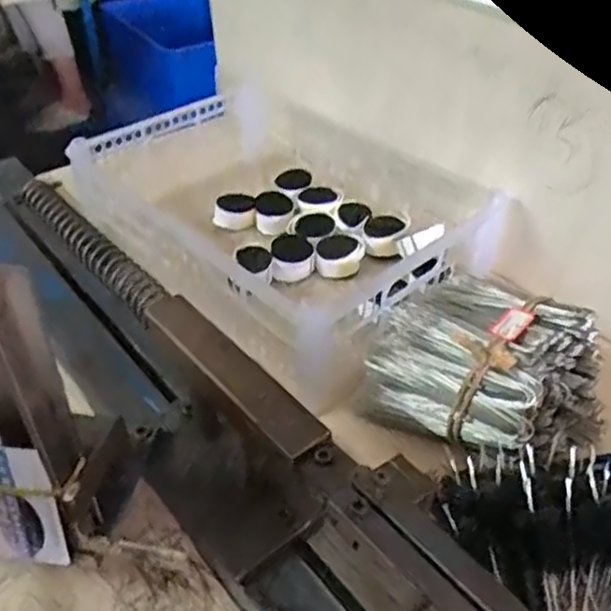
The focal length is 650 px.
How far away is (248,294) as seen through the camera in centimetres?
68.3

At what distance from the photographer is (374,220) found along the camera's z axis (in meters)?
0.742

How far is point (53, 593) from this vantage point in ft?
1.506

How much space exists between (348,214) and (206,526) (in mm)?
402

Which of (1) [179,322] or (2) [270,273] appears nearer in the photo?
(1) [179,322]

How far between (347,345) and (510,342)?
5.39 inches

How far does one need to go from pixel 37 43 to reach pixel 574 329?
1.827m

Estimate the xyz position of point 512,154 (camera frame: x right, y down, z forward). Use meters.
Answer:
(0.198, -0.144, 0.624)

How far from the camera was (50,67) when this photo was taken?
2008 mm

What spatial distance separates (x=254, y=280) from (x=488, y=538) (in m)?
0.367

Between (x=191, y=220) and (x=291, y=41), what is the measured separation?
0.245 m

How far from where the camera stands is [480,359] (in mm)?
522

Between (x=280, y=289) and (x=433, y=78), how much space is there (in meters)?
0.271

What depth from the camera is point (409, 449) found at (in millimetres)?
544

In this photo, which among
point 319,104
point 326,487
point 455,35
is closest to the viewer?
point 326,487

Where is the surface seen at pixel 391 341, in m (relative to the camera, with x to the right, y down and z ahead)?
(0.080, 0.034, 0.608)

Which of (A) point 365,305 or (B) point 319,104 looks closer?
(A) point 365,305

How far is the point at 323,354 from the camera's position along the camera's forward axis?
0.566 meters

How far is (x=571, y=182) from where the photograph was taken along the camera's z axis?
23.60 inches

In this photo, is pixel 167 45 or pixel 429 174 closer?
pixel 429 174

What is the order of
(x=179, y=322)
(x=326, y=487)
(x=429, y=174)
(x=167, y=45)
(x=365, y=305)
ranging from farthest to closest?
(x=167, y=45), (x=429, y=174), (x=365, y=305), (x=179, y=322), (x=326, y=487)

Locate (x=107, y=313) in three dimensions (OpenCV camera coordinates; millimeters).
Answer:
(-179, 7, 590)

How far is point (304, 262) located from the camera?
2.299 feet
